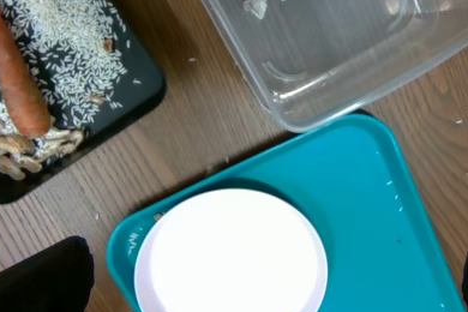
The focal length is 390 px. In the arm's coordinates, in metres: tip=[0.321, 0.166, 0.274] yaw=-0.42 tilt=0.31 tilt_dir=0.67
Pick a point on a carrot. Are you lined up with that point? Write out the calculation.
Carrot: pixel (10, 61)
Spot straight below the gripper: (235, 105)
Gap right in the picture ≈ -0.180 m
Gap up in the picture ≈ 0.041 m
Picture right, in the arm's axes = (cos(yaw), sin(yaw)) = (cos(-0.42), sin(-0.42)) = (0.913, -0.408)
Picture up, in the arm's axes = (-sin(yaw), cos(yaw)) = (0.408, 0.913)
Move = gap right * picture right + gap up * picture up = -0.180 * (0.913, -0.408) + 0.041 * (0.408, 0.913) = (-0.148, 0.111) m
Target = tip + move = (0.321, 0.166) + (-0.148, 0.111) = (0.173, 0.277) m
Distance to move = sqrt((-0.148)^2 + 0.111^2) = 0.185 m
Lined up (within 0.02 m)? 0.185 >= 0.02, so no
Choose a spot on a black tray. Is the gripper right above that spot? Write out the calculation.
Black tray: pixel (124, 84)
Spot straight below the gripper: (235, 105)
Gap right in the picture ≈ -0.098 m
Gap up in the picture ≈ 0.021 m
Picture right, in the arm's axes = (cos(yaw), sin(yaw)) = (cos(-0.42), sin(-0.42)) = (0.913, -0.408)
Picture up, in the arm's axes = (-sin(yaw), cos(yaw)) = (0.408, 0.913)
Move = gap right * picture right + gap up * picture up = -0.098 * (0.913, -0.408) + 0.021 * (0.408, 0.913) = (-0.081, 0.059) m
Target = tip + move = (0.321, 0.166) + (-0.081, 0.059) = (0.240, 0.225) m
Distance to move = sqrt((-0.081)^2 + 0.059^2) = 0.100 m
Lined up (within 0.02 m)? 0.100 >= 0.02, so no
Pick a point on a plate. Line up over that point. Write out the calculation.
Plate: pixel (232, 265)
Spot straight below the gripper: (235, 105)
Gap right in the picture ≈ -0.006 m
Gap up in the picture ≈ -0.157 m
Picture right, in the arm's axes = (cos(yaw), sin(yaw)) = (cos(-0.42), sin(-0.42)) = (0.913, -0.408)
Picture up, in the arm's axes = (-sin(yaw), cos(yaw)) = (0.408, 0.913)
Move = gap right * picture right + gap up * picture up = -0.006 * (0.913, -0.408) + (-0.157) * (0.408, 0.913) = (-0.070, -0.141) m
Target = tip + move = (0.321, 0.166) + (-0.070, -0.141) = (0.251, 0.025) m
Distance to move = sqrt((-0.070)^2 + (-0.141)^2) = 0.157 m
Lined up before the move (within 0.02 m)? 0.157 >= 0.02, so no
